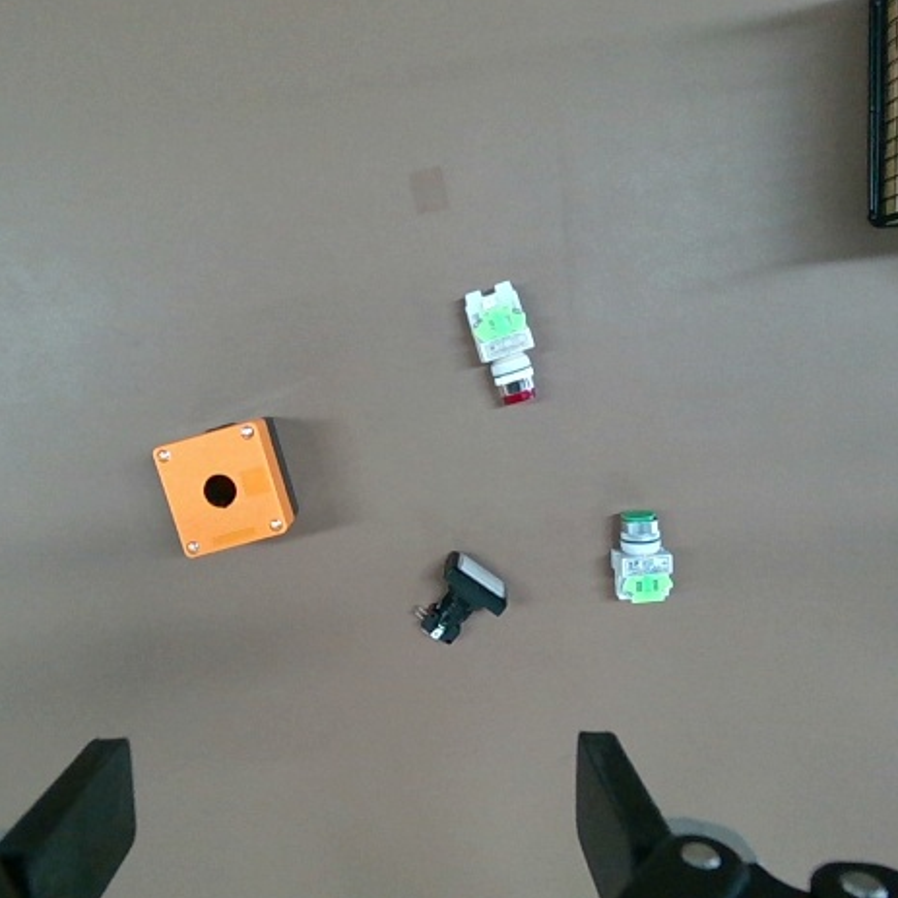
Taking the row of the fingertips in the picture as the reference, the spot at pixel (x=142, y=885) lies below it.
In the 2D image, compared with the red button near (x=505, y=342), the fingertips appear lower.
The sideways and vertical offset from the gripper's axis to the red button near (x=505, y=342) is 7.7 centimetres to the right and 11.7 centimetres up.
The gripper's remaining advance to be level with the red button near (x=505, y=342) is 36.6 centimetres.
